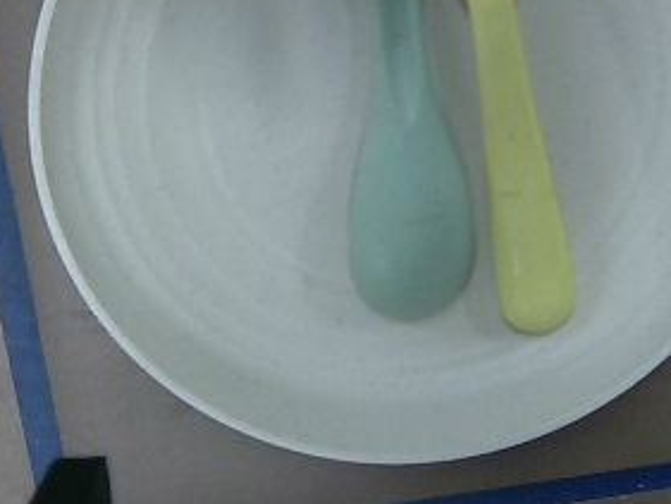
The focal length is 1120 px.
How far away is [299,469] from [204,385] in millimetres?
50

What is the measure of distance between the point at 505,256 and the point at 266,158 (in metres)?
0.074

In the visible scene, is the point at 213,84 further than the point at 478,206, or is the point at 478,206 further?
the point at 478,206

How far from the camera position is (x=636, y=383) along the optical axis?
1.201 ft

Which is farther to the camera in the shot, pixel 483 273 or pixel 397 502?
pixel 397 502

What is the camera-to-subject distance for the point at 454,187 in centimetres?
32.3

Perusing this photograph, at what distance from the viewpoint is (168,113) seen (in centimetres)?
31.3

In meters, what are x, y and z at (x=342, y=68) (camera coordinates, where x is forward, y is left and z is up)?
(0.312, -0.002, 0.052)

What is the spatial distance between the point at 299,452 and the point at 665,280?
0.404ft

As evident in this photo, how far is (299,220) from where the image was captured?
33.0 cm

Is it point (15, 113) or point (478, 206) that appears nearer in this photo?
point (15, 113)

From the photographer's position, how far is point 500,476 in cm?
37.6

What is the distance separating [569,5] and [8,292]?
0.183 metres

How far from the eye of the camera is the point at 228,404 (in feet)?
1.119

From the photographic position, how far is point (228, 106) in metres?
0.314

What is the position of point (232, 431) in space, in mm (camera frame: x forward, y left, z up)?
(359, 32, -56)

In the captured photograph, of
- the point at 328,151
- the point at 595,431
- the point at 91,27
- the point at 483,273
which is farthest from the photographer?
the point at 595,431

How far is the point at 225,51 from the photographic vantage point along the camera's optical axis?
0.307 m

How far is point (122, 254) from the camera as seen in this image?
31.7 centimetres

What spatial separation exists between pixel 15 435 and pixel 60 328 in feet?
0.130

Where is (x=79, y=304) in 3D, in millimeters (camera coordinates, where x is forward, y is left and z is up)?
(336, 76, -15)

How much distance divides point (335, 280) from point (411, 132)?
53 millimetres

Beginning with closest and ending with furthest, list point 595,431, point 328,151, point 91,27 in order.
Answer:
point 91,27, point 328,151, point 595,431
